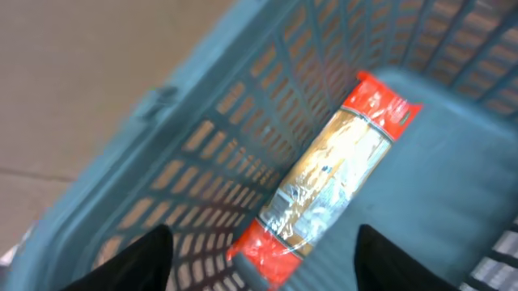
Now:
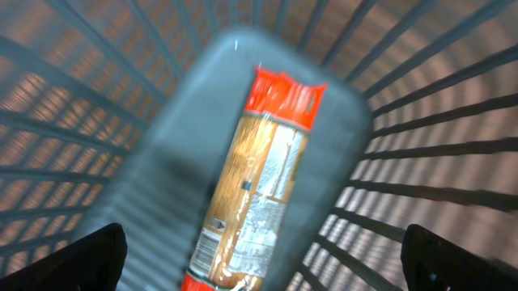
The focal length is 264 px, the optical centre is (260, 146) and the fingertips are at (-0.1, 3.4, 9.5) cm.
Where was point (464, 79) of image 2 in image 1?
out of view
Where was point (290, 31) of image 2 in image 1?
[445, 69]
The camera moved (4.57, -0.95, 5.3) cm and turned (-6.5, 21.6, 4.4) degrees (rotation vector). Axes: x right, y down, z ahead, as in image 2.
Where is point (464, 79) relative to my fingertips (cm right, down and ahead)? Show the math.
Match in image 1: out of view, so can't triangulate
Depth by eye ≈ 19.2 cm
Right of the camera ≈ 15.1 cm
Down from the camera ≈ -5.0 cm
Offset = (right, down, depth) - fingertips = (15.1, -5.0, 19.2) - (-0.1, 3.4, 9.5) = (15.2, -8.4, 9.7) cm
Between the fingers? no
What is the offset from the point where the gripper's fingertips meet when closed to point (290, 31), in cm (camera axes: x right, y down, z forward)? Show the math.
Match in image 1: (445, 69)
Lens distortion: small
Corrected for the turn = (445, 69) rotated by (6.5, -21.6, -4.4) degrees = (321, 41)
Parallax in x = 321 - 290 = 31 px
Pixels from centre = 321 - 260 = 61 px
Depth = (focal length × move right - pixels from centre × move ahead) / parallax = (264 × 4.57 - 61 × 5.3) / 31 = (1206.48 - 323.3) / 31 = 883.18 / 31 = 28.5 cm
Right of the camera = (x - centre x) × depth / focal length = (290 - 260) × 28.5 / 264 = 3.2 cm
Down from the camera = (y - centre y) × depth / focal length = (31 - 146) × 28.5 / 264 = -12.4 cm
Offset = (right, down, depth) - fingertips = (3.2, -12.4, 28.5) - (-0.1, 3.4, 9.5) = (3.3, -15.8, 19.0) cm
Between the fingers? no
